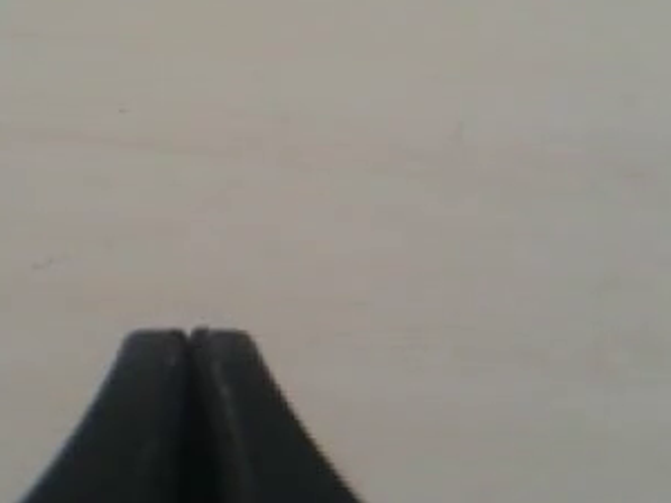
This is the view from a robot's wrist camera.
pixel [470, 364] depth (from camera): 375 mm.
real distance pixel [470, 364] to pixel [557, 241]: 81 mm.
depth at pixel [425, 398]: 360 mm.
spatial distance pixel [387, 135] to pixel [153, 223]: 117 mm.
pixel [387, 135] z distance from camera: 464 mm.
farther item, pixel [562, 131] vs pixel [97, 436]: Pixel [562, 131].
pixel [153, 223] z distance from camera: 395 mm.
